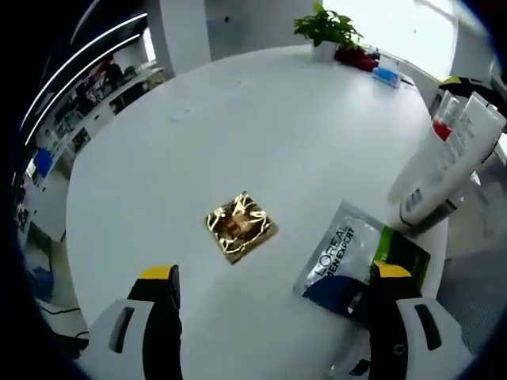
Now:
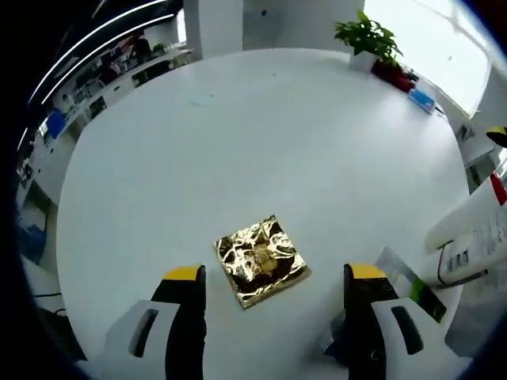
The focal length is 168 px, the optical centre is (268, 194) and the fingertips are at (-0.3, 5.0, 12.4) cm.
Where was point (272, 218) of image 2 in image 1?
[244, 193]
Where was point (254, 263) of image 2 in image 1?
[235, 227]
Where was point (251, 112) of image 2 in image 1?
[224, 118]
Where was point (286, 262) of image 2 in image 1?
[258, 223]
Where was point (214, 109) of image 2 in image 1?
[192, 121]
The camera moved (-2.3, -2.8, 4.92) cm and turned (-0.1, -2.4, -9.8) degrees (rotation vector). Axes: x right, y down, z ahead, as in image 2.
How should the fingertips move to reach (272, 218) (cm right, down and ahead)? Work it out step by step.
Same point in image 1: (244, 193)
Lens distortion: small
Without the rotation = (244, 193) rotated by (0.1, 2.4, 9.8) degrees = (252, 189)
Shift in y = 189 - 218 = -29 px
Pixels from centre = 189 - 194 = -5 px
Depth = (focal length * move down - pixels from centre * move ahead) / shift = (168 * (-2.8) - (-5) * 4.92) / (-29) = (-470.4 - (-24.6)) / (-29) = -445.8 / (-29) = 15.4 cm
Right of the camera = (x - centre x) * depth / focal length = (272 - 268) * 15.4 / 168 = 0.4 cm
Down from the camera = (y - centre y) * depth / focal length = (218 - 194) * 15.4 / 168 = 2.2 cm
From the fingertips = (right, down, depth) - fingertips = (0.4, 2.2, 15.4) - (-0.3, 5.0, 12.4) = (0.7, -2.8, 3.0) cm
Is that point where the fingertips would close? no
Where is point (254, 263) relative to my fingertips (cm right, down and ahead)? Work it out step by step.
Same point in image 1: (235, 227)
Lens distortion: too large to triangulate
Depth by eye ~ 13.0 cm
Right of the camera ~ -1.2 cm
Down from the camera ~ 5.6 cm
From the fingertips = (right, down, depth) - fingertips = (-1.2, 5.6, 13.0) - (-0.3, 5.0, 12.4) = (-0.9, 0.6, 0.6) cm
Is that point where the fingertips would close? maybe
